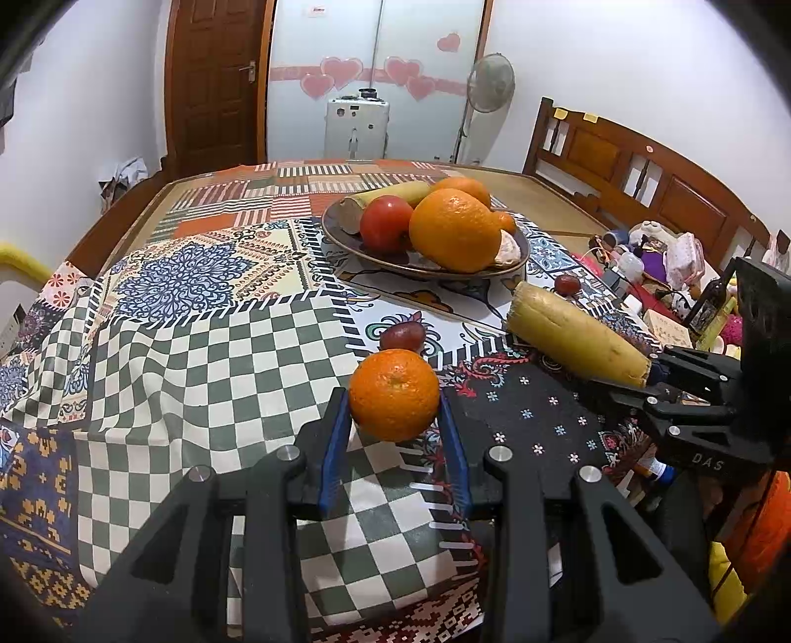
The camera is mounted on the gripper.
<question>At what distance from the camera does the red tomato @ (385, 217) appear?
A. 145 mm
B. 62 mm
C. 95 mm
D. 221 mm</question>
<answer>D.</answer>
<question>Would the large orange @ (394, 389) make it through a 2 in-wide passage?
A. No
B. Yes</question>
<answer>B.</answer>
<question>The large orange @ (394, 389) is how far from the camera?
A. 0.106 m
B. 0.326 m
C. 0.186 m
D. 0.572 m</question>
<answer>A.</answer>
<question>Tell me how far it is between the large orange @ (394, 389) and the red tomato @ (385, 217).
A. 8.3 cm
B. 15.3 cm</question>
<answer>B.</answer>
